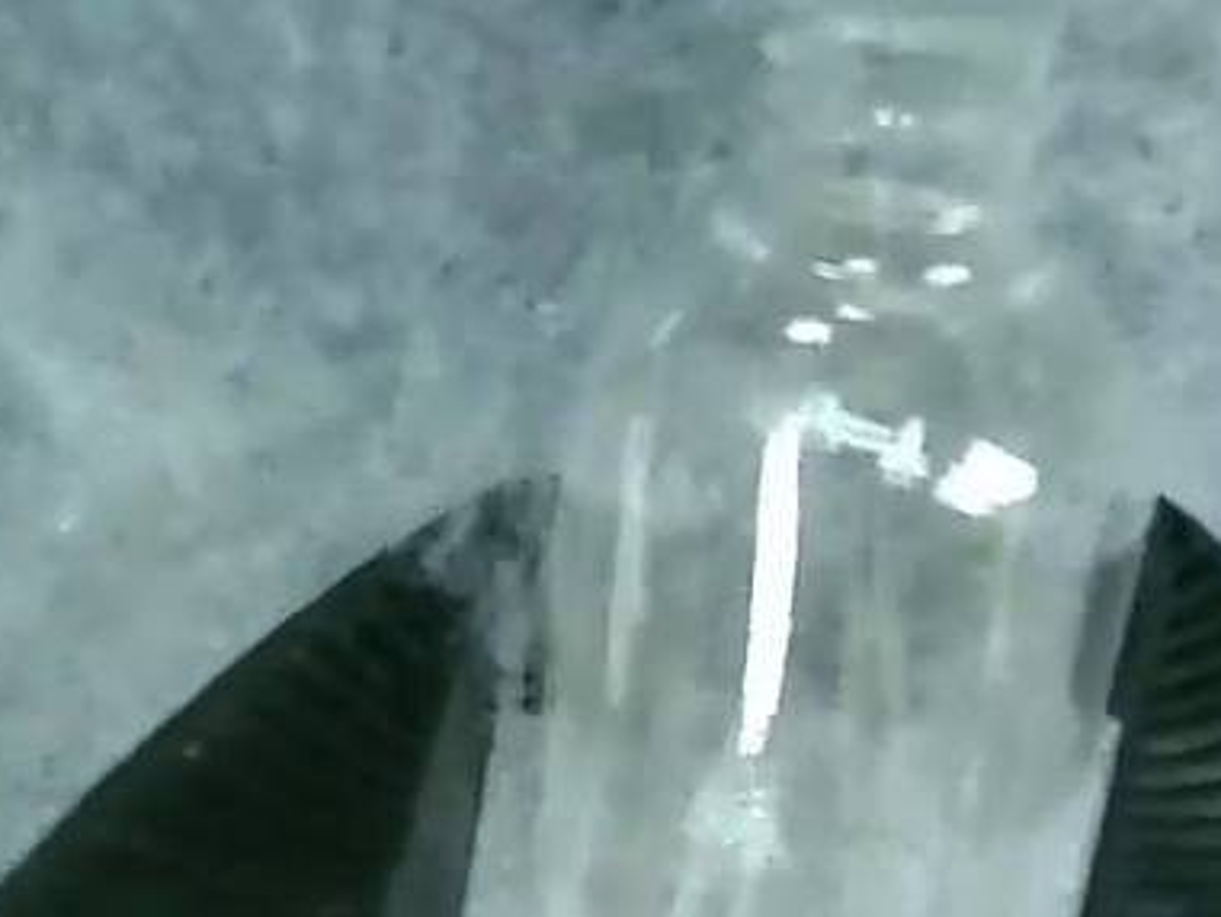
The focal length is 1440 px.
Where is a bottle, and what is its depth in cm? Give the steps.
Pixel: (847, 524)
Edge pixels: (567, 485), (1140, 520)
Size in the image = √((1140 − 567)² + (520 − 485)²) = 574 px
Real size ≈ 4.8 cm
Distance = focal length × real size / size in the image = 1440 × 4.8 / 574 = 12.0 cm
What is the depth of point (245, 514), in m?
0.130
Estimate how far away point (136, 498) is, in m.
0.130
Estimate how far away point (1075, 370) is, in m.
0.118
